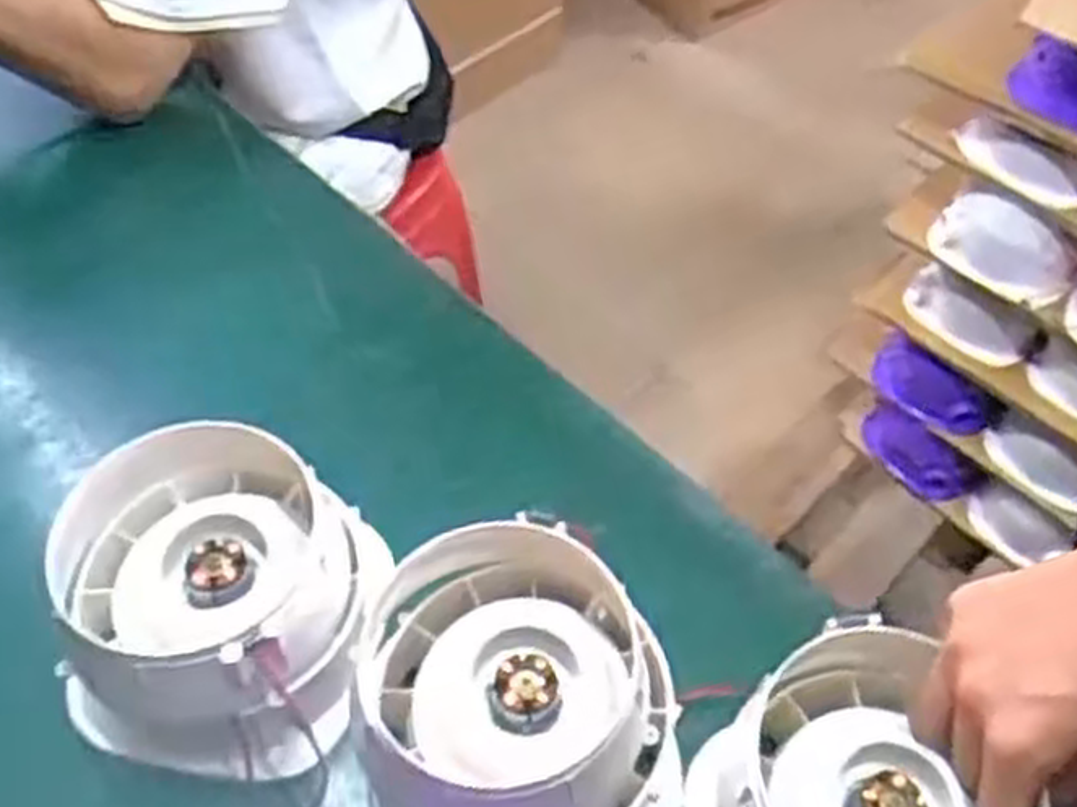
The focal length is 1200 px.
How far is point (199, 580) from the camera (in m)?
0.520
